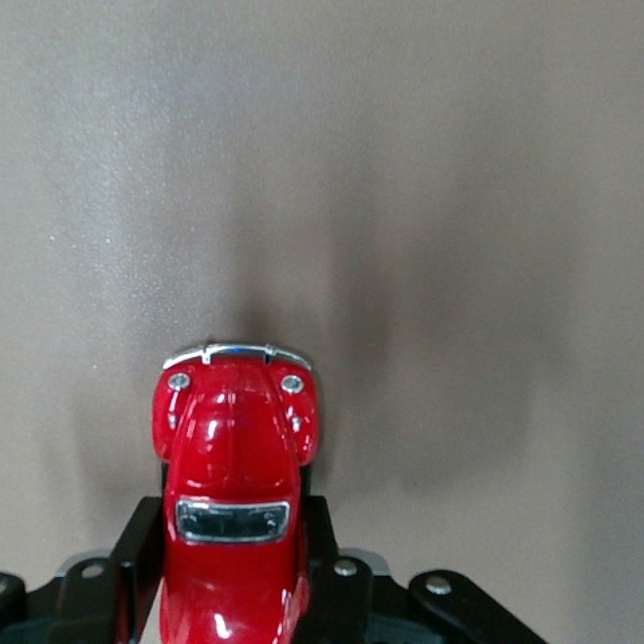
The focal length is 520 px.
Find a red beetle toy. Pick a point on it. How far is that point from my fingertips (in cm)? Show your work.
Where the fingertips would meet: at (231, 524), depth: about 16.4 cm
Red beetle toy: at (235, 405), depth: about 13.7 cm
Ahead = object depth - fingertip depth = 13.7 - 16.4 = -2.7 cm
Right of the fingertips: about 0.3 cm
Down from the fingertips: about -4.2 cm
Total distance = sqrt(ahead^2 + right^2 + down^2) = sqrt((-2.7)^2 + 0.3^2 + (-4.2)^2) = 5.0 cm
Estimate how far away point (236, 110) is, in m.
0.137
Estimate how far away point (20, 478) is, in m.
0.156
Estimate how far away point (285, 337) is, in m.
0.150
